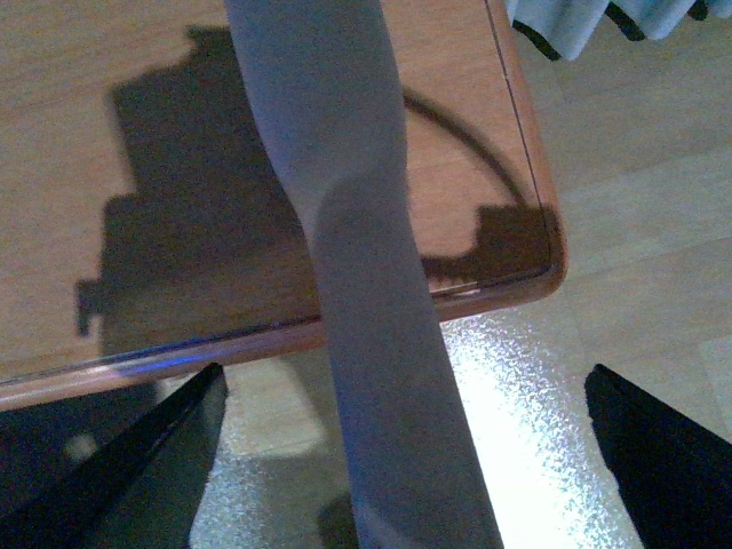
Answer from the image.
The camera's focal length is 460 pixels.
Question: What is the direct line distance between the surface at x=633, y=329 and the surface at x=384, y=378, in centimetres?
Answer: The distance is about 69.0 cm.

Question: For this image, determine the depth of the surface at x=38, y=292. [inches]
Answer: 6.9 in or so.

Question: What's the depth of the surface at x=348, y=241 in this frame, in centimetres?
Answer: The camera is 9.3 cm from the surface at x=348, y=241.

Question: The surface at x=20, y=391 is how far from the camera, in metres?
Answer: The depth is 0.172 m.

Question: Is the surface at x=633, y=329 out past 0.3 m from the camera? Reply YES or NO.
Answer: YES.

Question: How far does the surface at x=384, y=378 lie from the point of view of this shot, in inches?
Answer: That's 3.2 in.

